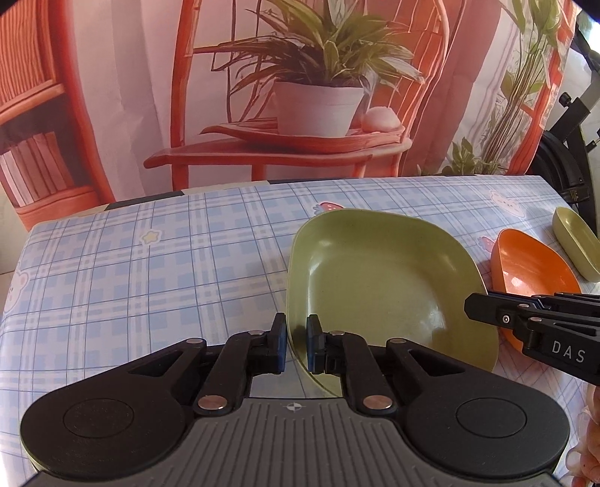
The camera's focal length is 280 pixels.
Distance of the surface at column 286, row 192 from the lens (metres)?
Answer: 0.277 metres
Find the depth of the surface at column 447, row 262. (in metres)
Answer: 0.192 metres
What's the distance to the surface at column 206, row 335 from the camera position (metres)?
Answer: 0.168 metres
